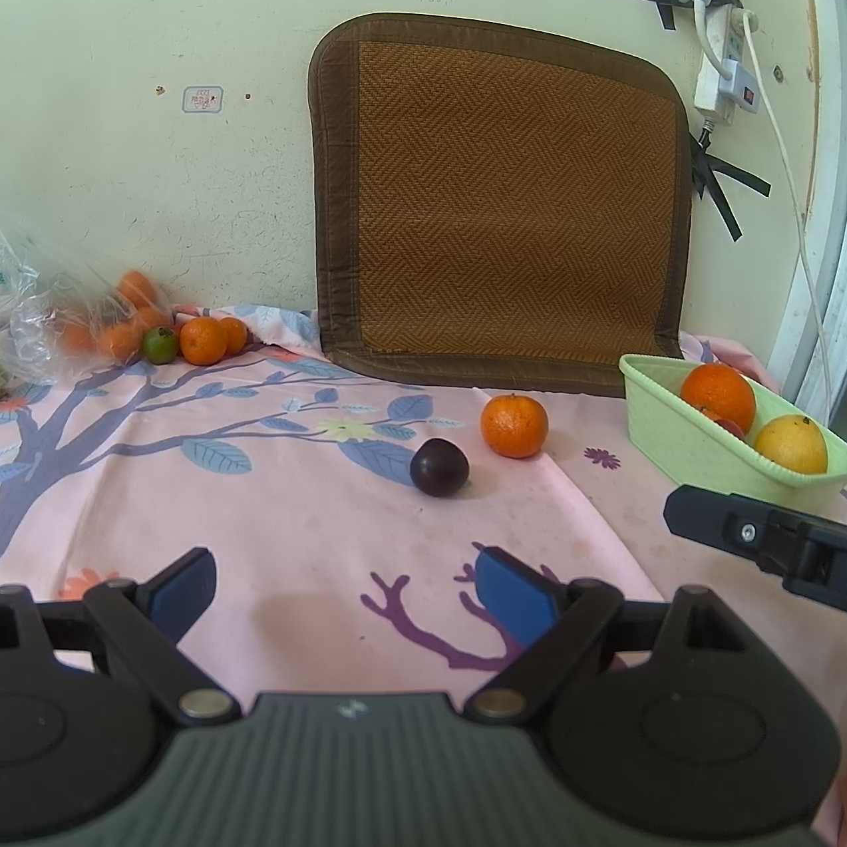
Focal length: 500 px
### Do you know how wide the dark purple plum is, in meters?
0.029 m

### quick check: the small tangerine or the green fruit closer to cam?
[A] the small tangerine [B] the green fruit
[A]

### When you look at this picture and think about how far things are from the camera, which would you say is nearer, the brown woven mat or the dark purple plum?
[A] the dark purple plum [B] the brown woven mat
[A]

